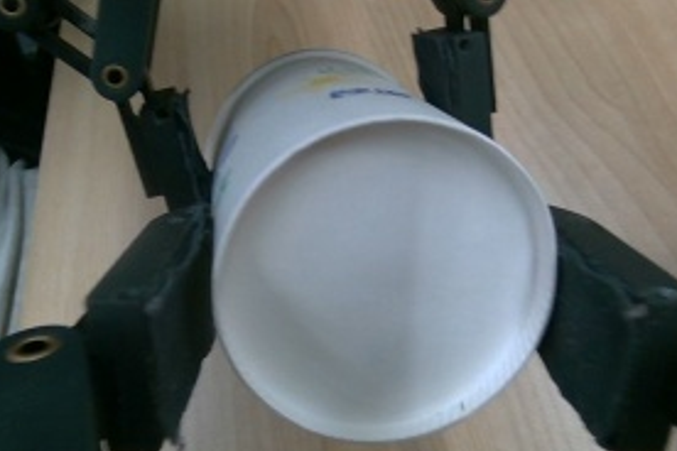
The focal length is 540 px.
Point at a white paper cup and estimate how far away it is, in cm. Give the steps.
Position in the image: (383, 270)
Endpoints: (217, 250), (553, 239)
Span in pixels = √((553 - 217)² + (250 - 239)²) = 336 px
True span ≈ 4.9 cm
Distance from the camera = focal length × true span / span in pixels = 540 × 4.9 / 336 = 7.9 cm
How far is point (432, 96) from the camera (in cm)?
13.3
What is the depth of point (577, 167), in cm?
20.3
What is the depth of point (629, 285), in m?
0.068
